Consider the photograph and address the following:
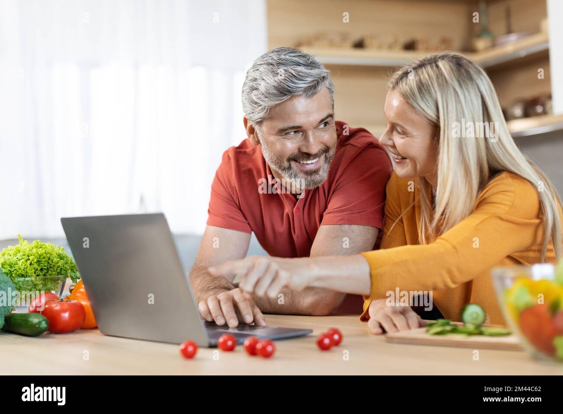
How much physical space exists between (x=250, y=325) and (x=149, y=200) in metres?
1.84

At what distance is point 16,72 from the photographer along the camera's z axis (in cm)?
276

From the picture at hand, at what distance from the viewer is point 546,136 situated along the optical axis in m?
3.17

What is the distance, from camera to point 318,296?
4.93ft

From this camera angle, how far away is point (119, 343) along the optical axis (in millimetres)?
1121

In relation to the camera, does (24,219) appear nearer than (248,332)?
No

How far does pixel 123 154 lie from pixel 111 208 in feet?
0.82

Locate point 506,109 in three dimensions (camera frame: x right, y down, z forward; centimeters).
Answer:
(116, -50, 332)

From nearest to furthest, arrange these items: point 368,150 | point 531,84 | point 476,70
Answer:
point 476,70 < point 368,150 < point 531,84

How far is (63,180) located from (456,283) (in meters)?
2.11

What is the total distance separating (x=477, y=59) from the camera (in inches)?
132

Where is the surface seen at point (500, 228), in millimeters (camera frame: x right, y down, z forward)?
(408, 40, 1207)

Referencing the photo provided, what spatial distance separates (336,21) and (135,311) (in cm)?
269

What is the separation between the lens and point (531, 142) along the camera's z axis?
10.7 ft

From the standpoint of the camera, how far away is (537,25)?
128 inches

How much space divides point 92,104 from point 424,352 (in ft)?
7.53

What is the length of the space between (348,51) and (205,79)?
2.42ft

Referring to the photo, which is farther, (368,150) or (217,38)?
(217,38)

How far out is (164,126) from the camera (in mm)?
3012

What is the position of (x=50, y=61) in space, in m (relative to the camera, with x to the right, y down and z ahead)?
(-1.01, -0.63, 2.82)

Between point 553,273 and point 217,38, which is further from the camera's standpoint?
point 217,38

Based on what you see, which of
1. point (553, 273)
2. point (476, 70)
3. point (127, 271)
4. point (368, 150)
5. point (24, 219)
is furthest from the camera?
point (24, 219)

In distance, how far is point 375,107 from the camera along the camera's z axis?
3.60m
